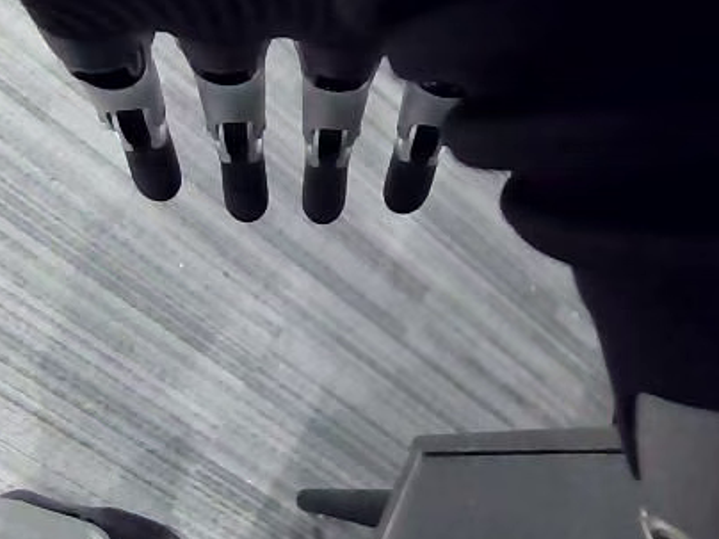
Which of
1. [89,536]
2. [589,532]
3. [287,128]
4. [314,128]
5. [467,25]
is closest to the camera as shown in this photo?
[467,25]

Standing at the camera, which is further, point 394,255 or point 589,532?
point 394,255

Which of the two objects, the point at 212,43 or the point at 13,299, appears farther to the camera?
the point at 13,299

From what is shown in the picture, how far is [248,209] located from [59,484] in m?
0.473

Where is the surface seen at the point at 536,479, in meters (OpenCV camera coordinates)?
(0.108, 0.128, 0.326)

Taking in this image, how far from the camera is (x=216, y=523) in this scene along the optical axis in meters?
0.575

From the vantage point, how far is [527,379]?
82.4 cm

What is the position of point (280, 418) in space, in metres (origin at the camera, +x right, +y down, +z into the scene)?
(-0.094, 0.178, 0.633)

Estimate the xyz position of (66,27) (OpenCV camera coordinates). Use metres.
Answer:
(-0.044, -0.037, 0.082)

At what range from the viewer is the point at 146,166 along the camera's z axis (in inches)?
6.01

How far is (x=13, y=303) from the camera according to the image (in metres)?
0.533

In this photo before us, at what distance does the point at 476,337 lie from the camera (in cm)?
79.5

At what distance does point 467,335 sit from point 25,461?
1.843ft

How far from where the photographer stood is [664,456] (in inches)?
2.64

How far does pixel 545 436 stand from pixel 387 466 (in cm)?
38.0

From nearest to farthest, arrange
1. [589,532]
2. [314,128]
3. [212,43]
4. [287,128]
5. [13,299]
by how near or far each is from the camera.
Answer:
[212,43], [314,128], [589,532], [13,299], [287,128]

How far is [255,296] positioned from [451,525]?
37.3 cm

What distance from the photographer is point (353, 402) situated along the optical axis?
26.76 inches

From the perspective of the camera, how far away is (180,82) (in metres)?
0.664

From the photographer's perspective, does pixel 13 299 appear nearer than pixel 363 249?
Yes

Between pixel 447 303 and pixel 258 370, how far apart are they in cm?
29.9

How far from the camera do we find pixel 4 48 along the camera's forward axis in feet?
1.899

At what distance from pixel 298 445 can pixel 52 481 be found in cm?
25.6
